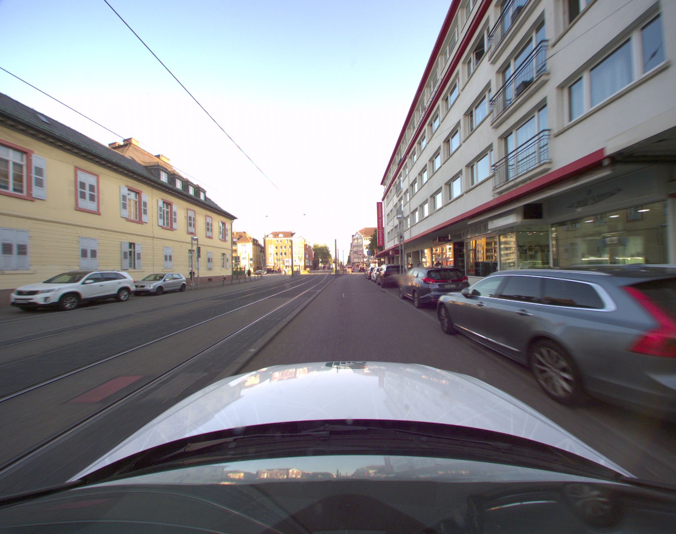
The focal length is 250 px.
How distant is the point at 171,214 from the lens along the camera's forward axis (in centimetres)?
2379

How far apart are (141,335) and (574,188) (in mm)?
11486

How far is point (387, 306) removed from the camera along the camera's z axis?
9760mm

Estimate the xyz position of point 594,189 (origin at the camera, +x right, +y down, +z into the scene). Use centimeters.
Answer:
(651, -193, 655)

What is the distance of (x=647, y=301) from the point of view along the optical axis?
221cm

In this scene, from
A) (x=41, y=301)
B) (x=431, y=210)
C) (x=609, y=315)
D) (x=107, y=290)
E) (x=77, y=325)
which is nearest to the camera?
(x=609, y=315)

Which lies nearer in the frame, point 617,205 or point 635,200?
point 635,200

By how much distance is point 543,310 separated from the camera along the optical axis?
9.97ft

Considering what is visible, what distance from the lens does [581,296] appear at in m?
2.72

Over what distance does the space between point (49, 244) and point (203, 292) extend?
327 inches

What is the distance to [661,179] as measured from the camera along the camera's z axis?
205 inches

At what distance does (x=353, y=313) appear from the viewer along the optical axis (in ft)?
27.5

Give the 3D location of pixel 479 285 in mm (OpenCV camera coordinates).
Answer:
(2546, 371, 4701)

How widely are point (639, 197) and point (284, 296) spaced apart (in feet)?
41.5

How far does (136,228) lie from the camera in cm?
1983

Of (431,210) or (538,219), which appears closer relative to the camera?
(538,219)

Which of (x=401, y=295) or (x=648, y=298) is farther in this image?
(x=401, y=295)

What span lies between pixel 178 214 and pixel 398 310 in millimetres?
24945

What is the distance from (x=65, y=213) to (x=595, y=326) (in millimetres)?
22664

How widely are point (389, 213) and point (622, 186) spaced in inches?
1347

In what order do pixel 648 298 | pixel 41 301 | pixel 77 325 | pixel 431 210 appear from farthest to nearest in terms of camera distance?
1. pixel 431 210
2. pixel 41 301
3. pixel 77 325
4. pixel 648 298

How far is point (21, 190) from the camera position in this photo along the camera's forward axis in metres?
13.0

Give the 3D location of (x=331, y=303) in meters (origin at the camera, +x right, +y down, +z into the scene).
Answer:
(-0.46, 1.59, 10.61)
